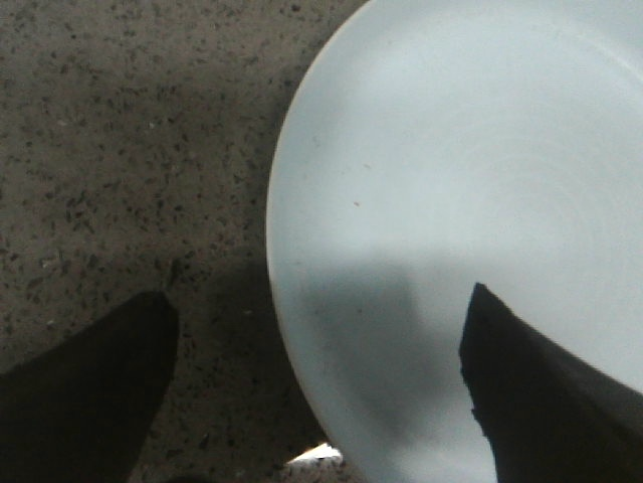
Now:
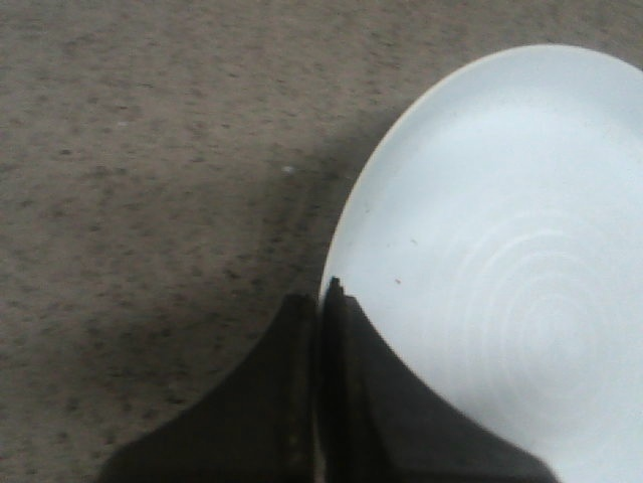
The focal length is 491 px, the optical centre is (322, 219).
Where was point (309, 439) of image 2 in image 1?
on the gripper
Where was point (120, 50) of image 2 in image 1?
out of view
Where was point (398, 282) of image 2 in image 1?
moved
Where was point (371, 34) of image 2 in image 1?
out of view
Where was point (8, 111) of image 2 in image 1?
out of view
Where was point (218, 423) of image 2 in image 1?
on the gripper
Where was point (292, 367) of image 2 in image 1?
on the gripper
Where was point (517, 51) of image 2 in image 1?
out of view
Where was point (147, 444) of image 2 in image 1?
on the gripper
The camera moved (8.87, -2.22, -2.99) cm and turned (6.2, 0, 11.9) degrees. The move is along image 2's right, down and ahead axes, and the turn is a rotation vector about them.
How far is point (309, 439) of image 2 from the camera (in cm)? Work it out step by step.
In image 1: it moves with the camera, so can't triangulate
Depth: about 6.9 cm
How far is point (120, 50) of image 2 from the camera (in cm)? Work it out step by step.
In image 1: out of view, so can't triangulate
Depth: about 22.2 cm
